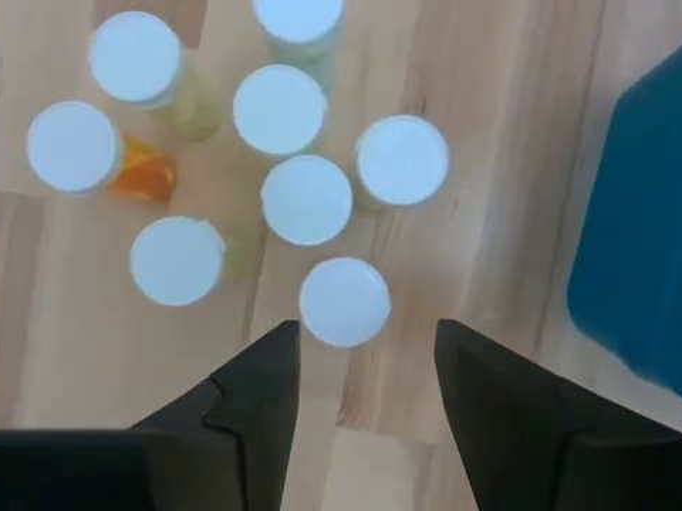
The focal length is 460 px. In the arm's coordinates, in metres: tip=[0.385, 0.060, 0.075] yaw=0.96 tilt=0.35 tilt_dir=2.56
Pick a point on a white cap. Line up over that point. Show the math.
White cap: at (344, 297)
Spot straight below the gripper: (365, 321)
Offset right in the image ≈ -0.007 m
Offset up in the image ≈ 0.008 m
Image right, in the arm's axes = (cos(yaw), sin(yaw)) = (cos(0.96), sin(0.96)) = (0.574, 0.819)
Image up, in the arm's axes = (-sin(yaw), cos(yaw)) = (-0.819, 0.574)
Move = offset right × image right + offset up × image up = -0.007 × (0.574, 0.819) + 0.008 × (-0.819, 0.574) = (-0.011, -0.001) m
Goal = tip + move = (0.385, 0.060) + (-0.011, -0.001) = (0.374, 0.059) m
Distance to move = √((-0.011)² + (-0.001)²) = 0.011 m
Lined up before the move (within 0.02 m)? 0.011 < 0.02, so yes
